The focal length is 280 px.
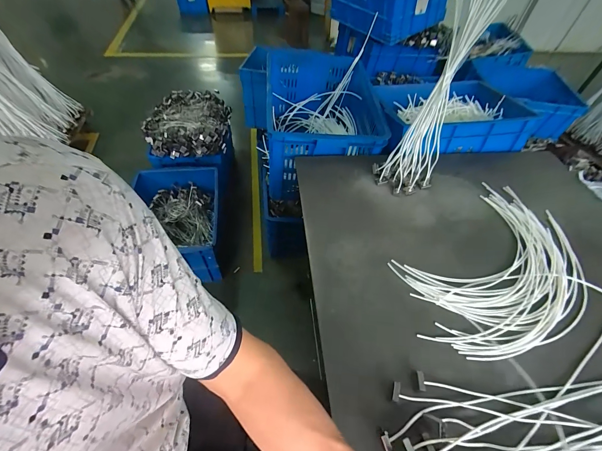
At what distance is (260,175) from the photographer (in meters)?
1.590

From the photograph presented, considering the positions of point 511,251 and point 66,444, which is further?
point 511,251

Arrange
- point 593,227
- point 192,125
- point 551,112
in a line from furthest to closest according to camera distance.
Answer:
point 192,125, point 551,112, point 593,227

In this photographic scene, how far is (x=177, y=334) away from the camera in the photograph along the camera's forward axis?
0.259 metres

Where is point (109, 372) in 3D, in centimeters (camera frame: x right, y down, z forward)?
(-15.3, 11.7, 23.0)

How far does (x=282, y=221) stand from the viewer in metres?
1.301

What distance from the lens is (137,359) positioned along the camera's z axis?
0.780 ft

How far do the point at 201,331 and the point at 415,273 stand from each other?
539 mm

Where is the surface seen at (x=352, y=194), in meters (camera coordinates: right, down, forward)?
(0.161, -0.096, 0.865)

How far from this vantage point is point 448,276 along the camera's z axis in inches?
26.19

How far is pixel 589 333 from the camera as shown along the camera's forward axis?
579mm

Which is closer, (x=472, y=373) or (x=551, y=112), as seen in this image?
(x=472, y=373)

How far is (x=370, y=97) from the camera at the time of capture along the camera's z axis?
43.68 inches

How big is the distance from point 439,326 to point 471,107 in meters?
0.834

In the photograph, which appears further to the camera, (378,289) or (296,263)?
(296,263)

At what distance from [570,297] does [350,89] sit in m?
1.031

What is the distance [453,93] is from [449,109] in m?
0.078

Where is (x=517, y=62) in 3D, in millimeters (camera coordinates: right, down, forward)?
(975, -733, 1223)

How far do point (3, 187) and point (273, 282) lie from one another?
1432 millimetres

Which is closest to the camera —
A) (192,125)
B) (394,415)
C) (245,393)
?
(245,393)

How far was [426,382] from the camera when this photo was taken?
1.731 ft

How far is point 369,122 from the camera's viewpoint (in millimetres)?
1196

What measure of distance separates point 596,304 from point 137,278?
89.0 centimetres
